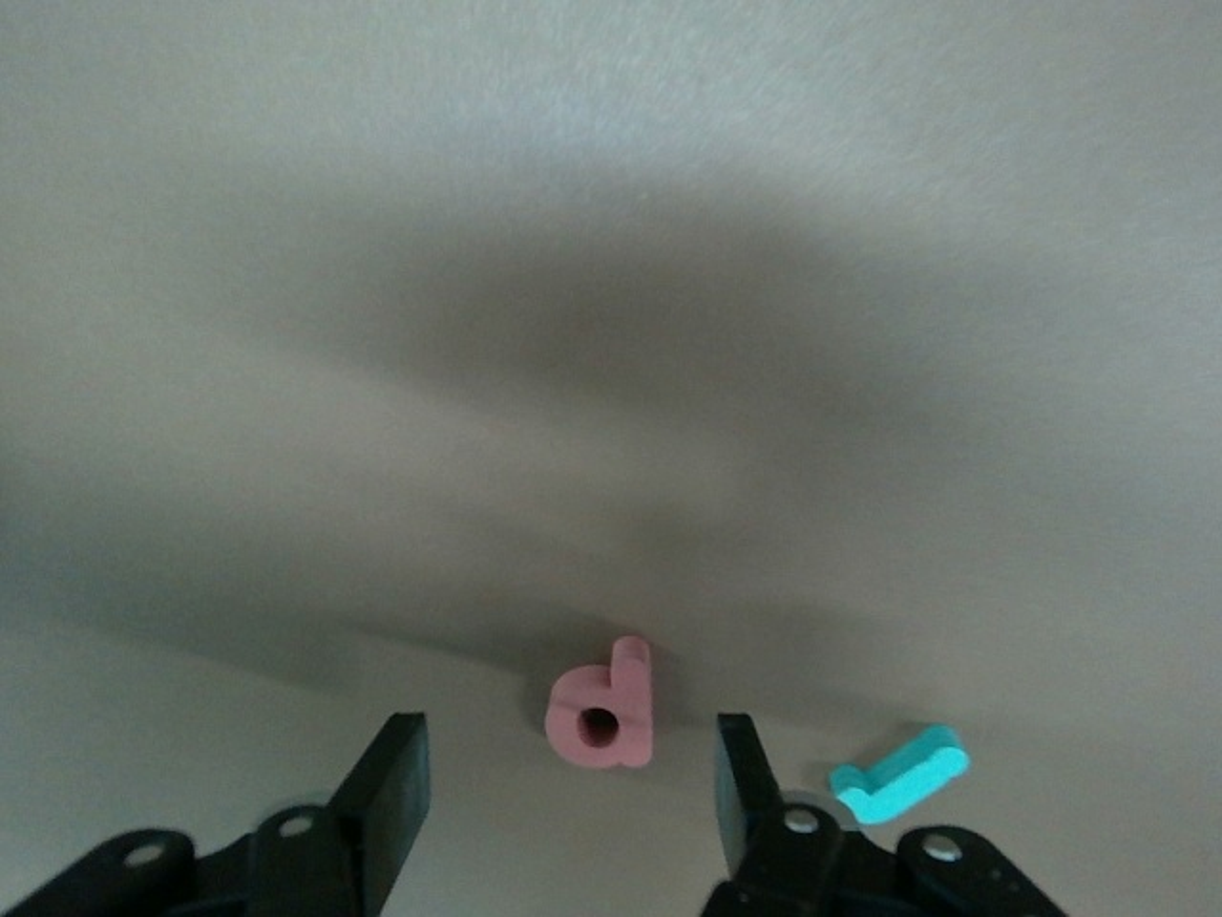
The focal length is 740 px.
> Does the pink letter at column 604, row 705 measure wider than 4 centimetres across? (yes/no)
No
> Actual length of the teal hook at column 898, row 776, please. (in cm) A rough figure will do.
Roughly 3 centimetres
